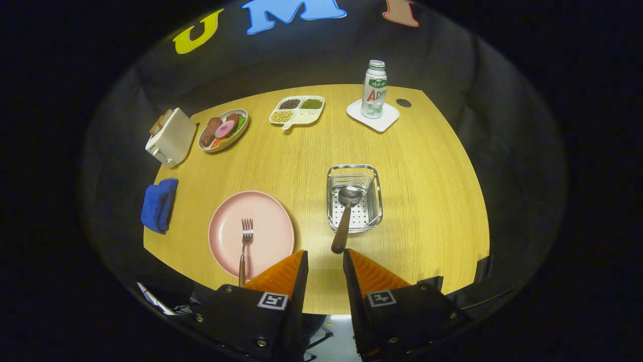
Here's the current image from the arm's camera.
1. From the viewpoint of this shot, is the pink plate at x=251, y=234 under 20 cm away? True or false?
False.
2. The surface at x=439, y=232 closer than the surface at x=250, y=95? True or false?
True.
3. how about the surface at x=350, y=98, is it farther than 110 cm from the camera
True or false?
False.
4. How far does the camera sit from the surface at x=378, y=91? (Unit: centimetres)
32.1 cm.
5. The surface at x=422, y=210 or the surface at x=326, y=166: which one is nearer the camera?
The surface at x=422, y=210.
